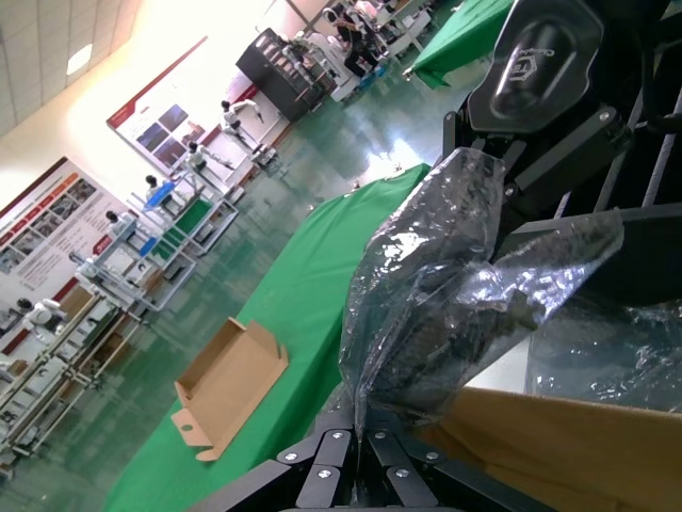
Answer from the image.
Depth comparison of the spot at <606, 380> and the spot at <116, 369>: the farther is the spot at <116, 369>.
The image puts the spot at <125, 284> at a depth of 6.21 metres.
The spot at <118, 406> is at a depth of 4.63 metres.
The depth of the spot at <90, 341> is 5.82 metres.
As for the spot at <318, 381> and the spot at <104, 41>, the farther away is the spot at <104, 41>.
